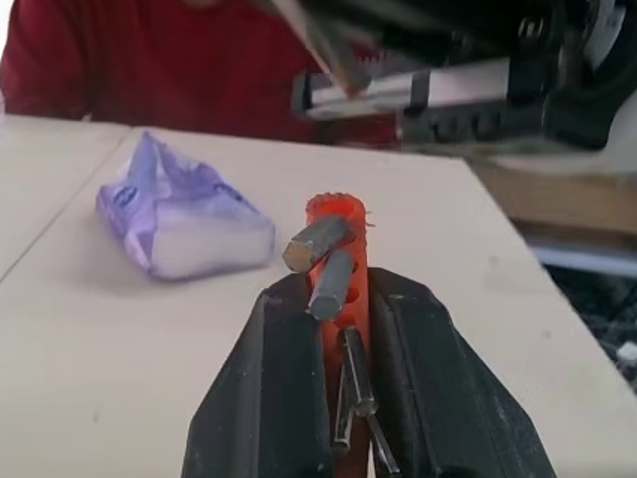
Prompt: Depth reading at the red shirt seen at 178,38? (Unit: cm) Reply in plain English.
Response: It's 74.2 centimeters away.

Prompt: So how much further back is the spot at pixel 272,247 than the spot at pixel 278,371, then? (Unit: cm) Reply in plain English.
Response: By about 35.8 centimeters.

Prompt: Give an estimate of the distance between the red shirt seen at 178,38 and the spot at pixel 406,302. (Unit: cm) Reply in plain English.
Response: Approximately 73.6 centimeters.

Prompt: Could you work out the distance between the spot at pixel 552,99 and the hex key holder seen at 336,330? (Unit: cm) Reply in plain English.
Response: approx 6.2 centimeters

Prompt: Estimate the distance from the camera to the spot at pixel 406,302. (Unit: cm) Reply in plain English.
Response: That's 8.1 centimeters.

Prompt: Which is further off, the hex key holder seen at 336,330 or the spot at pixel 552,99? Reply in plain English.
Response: Looks like the spot at pixel 552,99.

